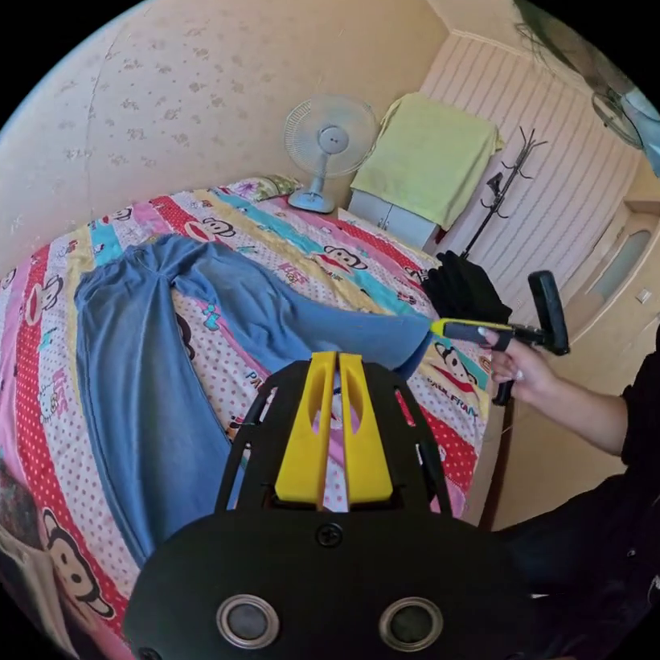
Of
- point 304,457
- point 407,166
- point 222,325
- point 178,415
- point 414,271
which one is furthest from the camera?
point 407,166

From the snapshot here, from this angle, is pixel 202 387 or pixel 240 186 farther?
pixel 240 186

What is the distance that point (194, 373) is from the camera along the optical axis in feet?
1.27

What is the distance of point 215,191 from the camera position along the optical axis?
41.78 inches

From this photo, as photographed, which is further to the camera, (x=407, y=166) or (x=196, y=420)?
(x=407, y=166)

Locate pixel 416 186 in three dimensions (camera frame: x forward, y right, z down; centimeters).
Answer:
(166.0, 70.8, -124.0)

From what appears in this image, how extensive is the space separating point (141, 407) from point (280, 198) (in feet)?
4.12

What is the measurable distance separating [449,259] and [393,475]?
0.92 m

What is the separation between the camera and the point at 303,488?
0.189ft

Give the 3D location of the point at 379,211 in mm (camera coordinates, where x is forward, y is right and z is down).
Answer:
(1972, 446, -1129)

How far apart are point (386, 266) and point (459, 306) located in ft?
1.13

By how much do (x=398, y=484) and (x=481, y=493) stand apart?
150.4 centimetres

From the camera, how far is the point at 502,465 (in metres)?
1.00

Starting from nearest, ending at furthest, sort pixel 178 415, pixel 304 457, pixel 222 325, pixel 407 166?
pixel 304 457, pixel 178 415, pixel 222 325, pixel 407 166

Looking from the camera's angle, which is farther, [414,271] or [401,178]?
[401,178]

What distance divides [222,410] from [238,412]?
0.03 metres

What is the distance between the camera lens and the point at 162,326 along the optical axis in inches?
16.82

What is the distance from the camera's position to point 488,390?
0.57 m

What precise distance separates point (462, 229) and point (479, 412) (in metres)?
1.99

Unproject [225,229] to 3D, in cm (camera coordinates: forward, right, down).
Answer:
(81.2, -41.2, -40.6)

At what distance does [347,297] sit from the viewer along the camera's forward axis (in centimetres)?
69.7

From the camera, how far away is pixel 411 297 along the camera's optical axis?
32.02 inches

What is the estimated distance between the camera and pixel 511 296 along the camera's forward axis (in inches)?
68.95
